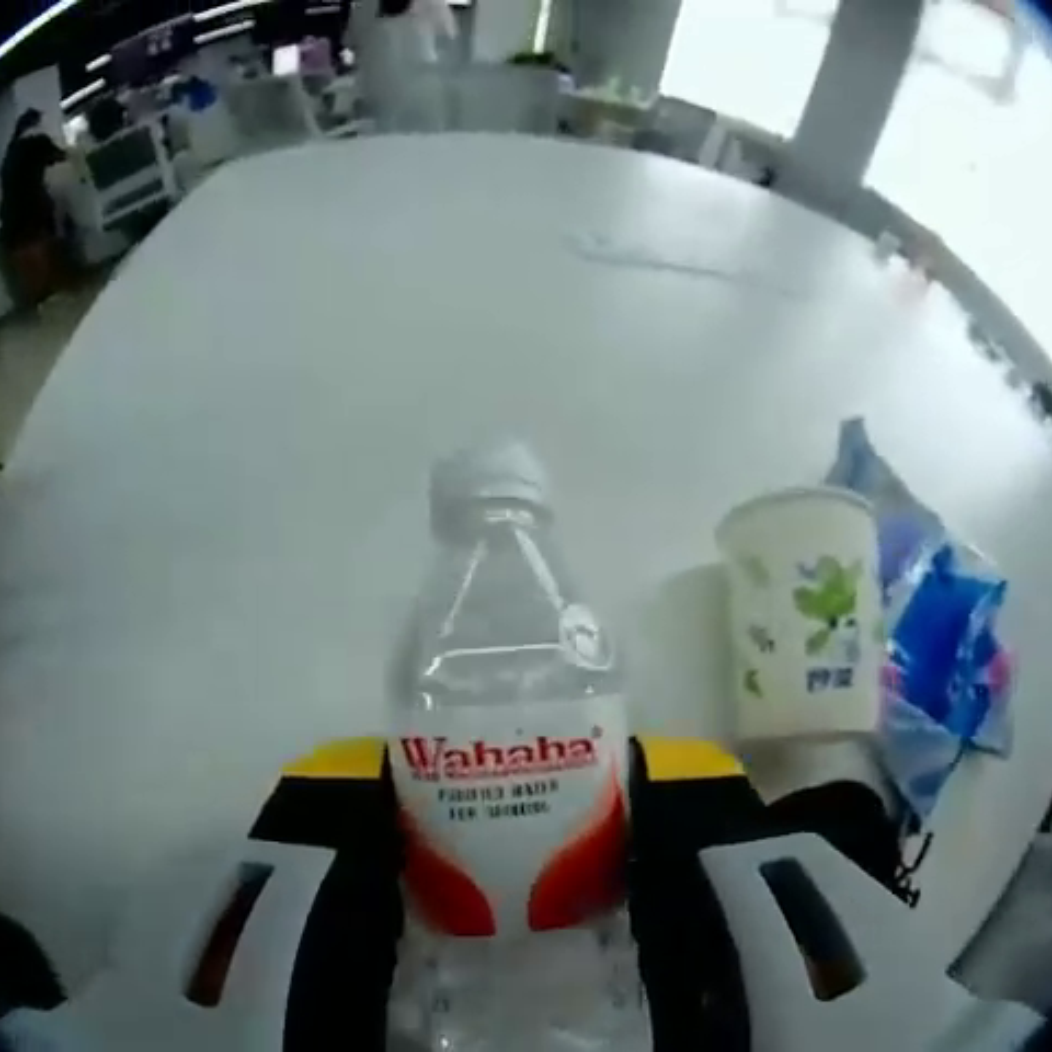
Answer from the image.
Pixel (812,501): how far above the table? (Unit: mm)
Approximately 64 mm

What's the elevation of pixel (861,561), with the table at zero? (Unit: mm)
Approximately 63 mm

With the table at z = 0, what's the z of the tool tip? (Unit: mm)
Approximately 29 mm

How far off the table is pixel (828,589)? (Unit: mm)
Approximately 59 mm

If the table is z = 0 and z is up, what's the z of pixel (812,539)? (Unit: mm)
Approximately 61 mm

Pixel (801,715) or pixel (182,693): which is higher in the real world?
Pixel (801,715)

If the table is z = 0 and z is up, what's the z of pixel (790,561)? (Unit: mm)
Approximately 55 mm

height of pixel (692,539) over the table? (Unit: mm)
Approximately 0 mm

